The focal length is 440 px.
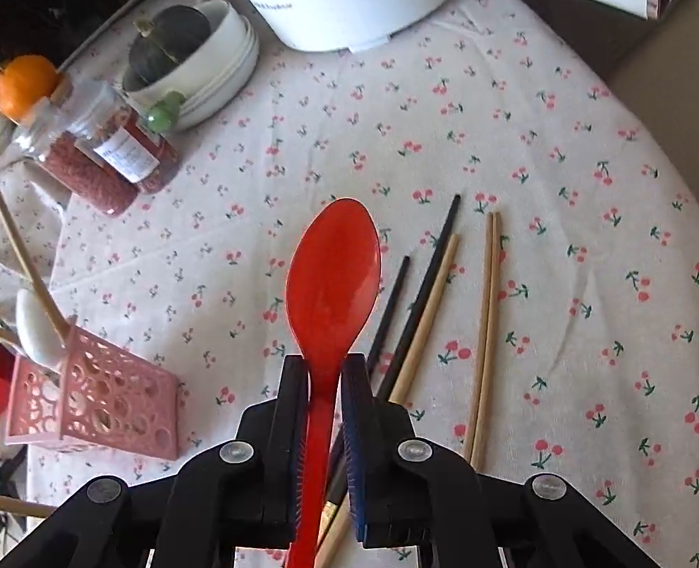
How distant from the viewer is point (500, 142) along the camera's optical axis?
0.272 meters

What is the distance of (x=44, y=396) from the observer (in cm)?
24.1

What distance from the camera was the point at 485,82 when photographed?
0.980ft

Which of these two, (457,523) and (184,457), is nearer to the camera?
(457,523)

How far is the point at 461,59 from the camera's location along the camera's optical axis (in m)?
0.318

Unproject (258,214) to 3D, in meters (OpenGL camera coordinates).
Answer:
(-0.071, 0.055, -0.334)

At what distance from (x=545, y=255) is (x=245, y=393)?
201mm

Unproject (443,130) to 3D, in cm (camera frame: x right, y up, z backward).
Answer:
(6.9, 11.0, -29.6)

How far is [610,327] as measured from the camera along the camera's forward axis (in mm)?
196

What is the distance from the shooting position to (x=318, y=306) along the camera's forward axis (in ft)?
0.397

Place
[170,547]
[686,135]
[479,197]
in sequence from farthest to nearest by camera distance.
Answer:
[686,135] → [479,197] → [170,547]

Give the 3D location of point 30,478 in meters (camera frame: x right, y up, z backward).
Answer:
(-0.311, -0.201, -0.314)

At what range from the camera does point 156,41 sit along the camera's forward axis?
0.360 m

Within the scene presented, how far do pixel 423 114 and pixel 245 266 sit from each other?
0.579 feet

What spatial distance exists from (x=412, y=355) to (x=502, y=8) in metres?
0.323

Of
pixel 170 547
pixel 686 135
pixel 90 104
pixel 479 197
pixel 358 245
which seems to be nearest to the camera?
pixel 170 547

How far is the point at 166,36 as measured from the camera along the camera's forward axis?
36.0cm

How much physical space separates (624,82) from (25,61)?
86.3 centimetres

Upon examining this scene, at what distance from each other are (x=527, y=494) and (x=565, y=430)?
14.1cm

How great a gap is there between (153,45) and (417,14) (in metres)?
0.265

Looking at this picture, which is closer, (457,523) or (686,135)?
(457,523)

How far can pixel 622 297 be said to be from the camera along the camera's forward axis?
0.650 ft

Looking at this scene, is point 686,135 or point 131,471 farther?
point 686,135
